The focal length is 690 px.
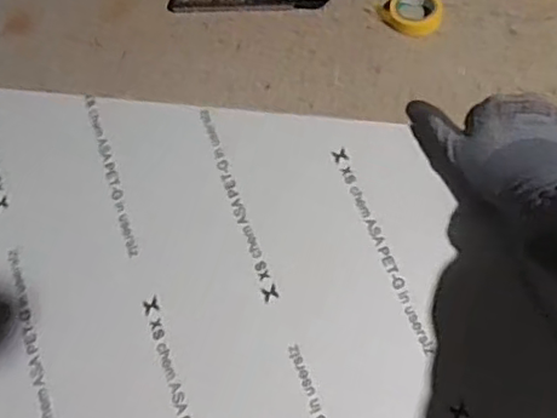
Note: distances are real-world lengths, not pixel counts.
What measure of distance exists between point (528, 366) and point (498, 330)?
0.101 feet

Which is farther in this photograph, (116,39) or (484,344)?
(116,39)

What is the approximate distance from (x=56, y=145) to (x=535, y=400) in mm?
423

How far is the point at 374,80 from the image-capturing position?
70.7 centimetres

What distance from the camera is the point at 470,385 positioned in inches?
19.25

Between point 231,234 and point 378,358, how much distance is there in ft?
0.475

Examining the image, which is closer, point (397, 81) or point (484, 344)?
point (484, 344)

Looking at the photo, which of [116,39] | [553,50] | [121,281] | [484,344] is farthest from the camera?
[116,39]

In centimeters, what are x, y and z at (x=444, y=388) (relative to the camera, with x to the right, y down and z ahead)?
(11.7, 12.4, 49.1)

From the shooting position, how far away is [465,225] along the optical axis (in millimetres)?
517

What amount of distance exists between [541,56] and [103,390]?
51.3 cm

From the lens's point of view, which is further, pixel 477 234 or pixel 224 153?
pixel 224 153

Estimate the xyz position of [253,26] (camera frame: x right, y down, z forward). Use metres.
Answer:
(-0.028, -0.208, 0.768)

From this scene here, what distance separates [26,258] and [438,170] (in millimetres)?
332

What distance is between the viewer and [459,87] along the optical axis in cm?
68.8

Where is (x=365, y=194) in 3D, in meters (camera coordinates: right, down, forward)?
(0.069, -0.012, 0.544)

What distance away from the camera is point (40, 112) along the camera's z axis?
23.86 inches

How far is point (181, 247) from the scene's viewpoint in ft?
1.808

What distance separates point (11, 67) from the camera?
2.551 ft

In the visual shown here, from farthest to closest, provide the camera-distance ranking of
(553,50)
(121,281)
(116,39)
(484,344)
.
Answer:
(116,39) → (553,50) → (121,281) → (484,344)

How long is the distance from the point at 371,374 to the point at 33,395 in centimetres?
24.1

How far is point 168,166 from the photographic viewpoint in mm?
572

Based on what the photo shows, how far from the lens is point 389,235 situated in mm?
531
